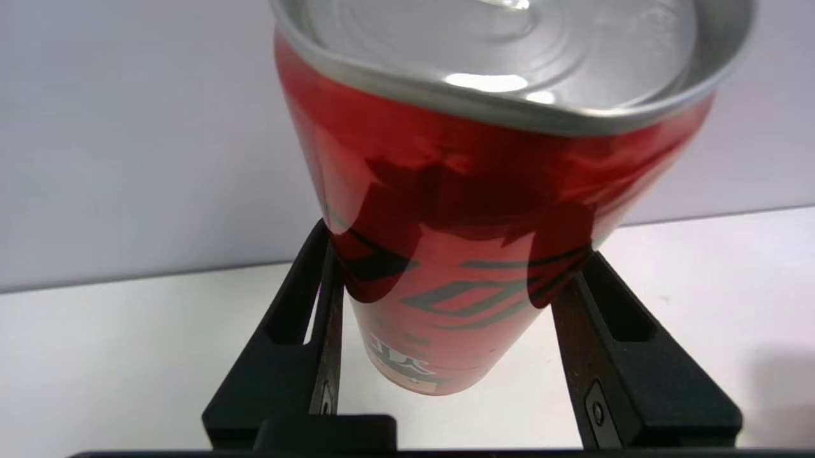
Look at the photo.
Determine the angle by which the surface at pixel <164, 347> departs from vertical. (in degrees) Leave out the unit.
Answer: 90
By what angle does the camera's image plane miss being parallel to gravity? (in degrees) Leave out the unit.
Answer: 53
